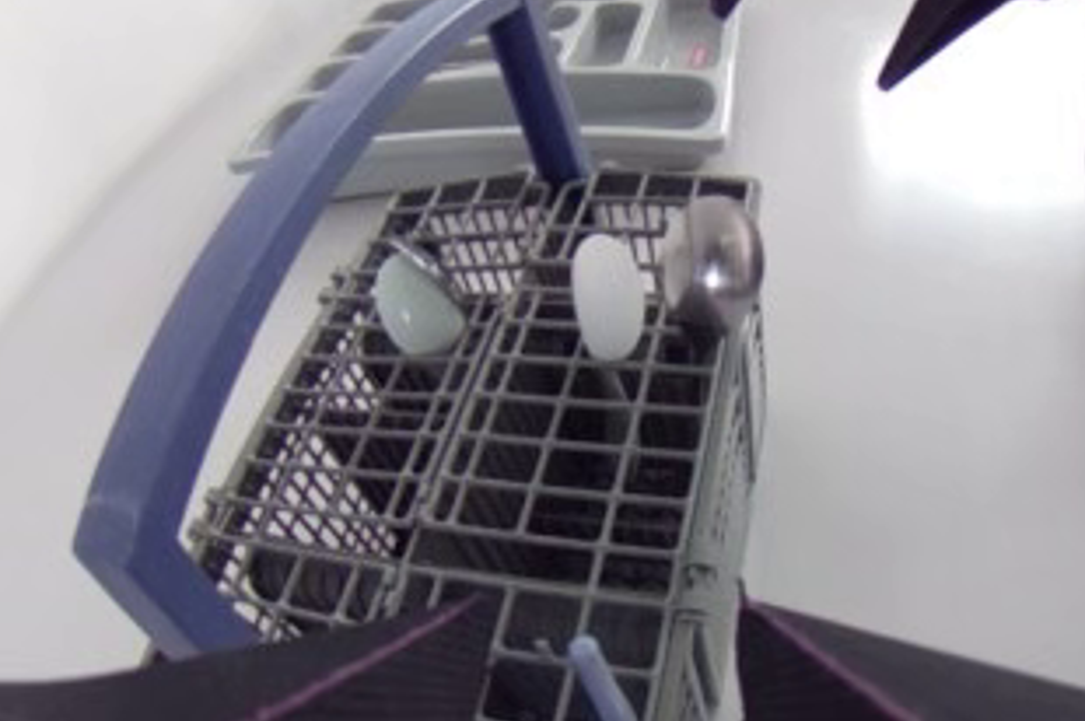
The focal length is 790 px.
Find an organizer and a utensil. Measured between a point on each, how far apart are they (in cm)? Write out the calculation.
Organizer: at (442, 474), depth ≈ 20.8 cm
Utensil: at (715, 246), depth ≈ 20.2 cm
Offset in the image plane ≈ 9.4 cm
Depth offset = 20.8 − 20.2 = 0.6 cm
Straight-line distance = √(offset in the image plane² + depth offset²) = √(9.4² + 0.6²) = 9.4 cm
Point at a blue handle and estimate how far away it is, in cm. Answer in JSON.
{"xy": [131, 554], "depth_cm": 10.4}
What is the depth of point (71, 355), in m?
0.50
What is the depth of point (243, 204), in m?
0.14
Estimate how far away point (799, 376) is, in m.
0.37
